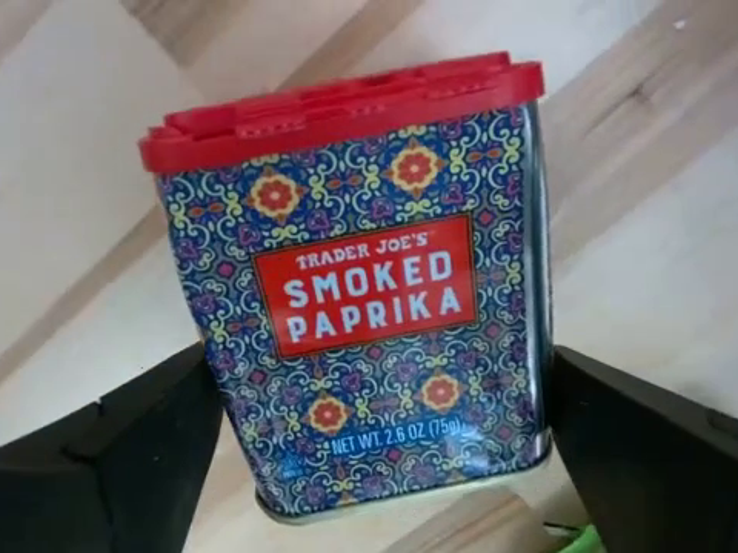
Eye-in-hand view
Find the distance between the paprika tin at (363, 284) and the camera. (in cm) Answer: 8.6
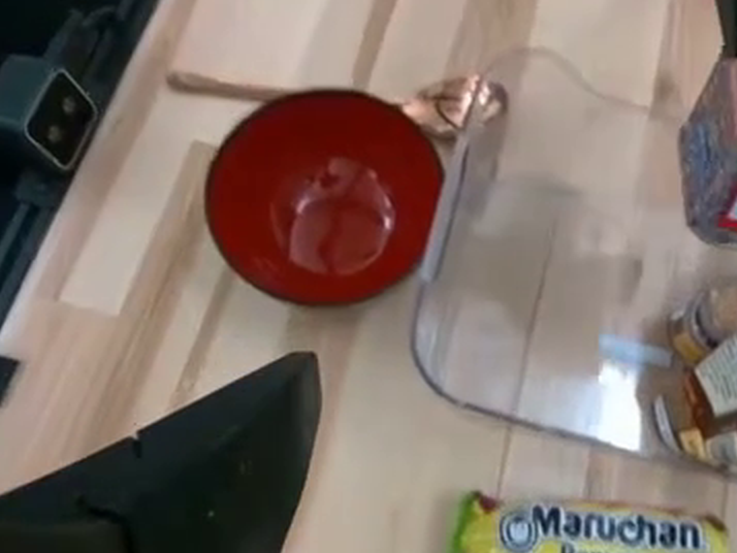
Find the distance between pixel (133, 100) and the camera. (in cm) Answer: 42.9
